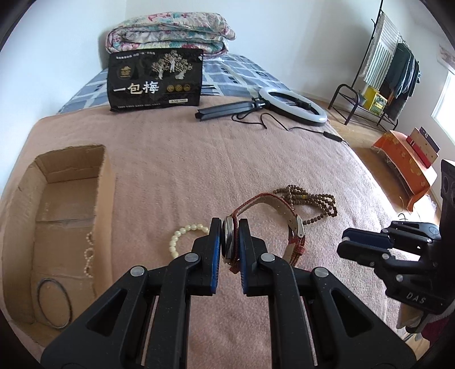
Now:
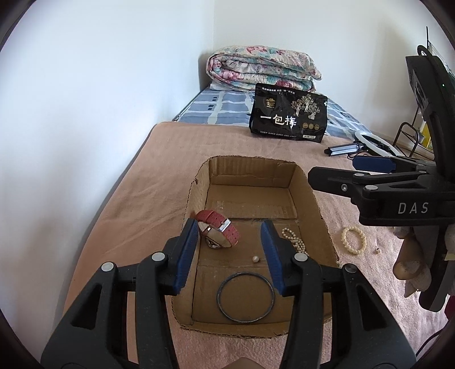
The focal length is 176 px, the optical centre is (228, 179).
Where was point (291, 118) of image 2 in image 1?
[152, 83]
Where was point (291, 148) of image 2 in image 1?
[149, 119]
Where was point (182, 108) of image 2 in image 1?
[73, 95]
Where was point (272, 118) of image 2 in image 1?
[127, 89]
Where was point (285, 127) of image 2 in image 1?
[146, 96]
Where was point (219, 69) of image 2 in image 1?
[119, 44]
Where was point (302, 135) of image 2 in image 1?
[167, 100]
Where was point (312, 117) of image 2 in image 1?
[180, 76]
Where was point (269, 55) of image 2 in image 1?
[171, 20]
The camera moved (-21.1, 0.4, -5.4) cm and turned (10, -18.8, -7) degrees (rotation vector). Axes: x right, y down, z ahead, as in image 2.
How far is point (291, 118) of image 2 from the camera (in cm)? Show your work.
Match in image 1: (152, 83)
Lens distortion: too large to triangulate
Depth by eye ≈ 46.2 cm
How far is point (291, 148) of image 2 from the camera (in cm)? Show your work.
Match in image 1: (149, 119)
Lens distortion: too large to triangulate
Depth by eye ≈ 45.5 cm
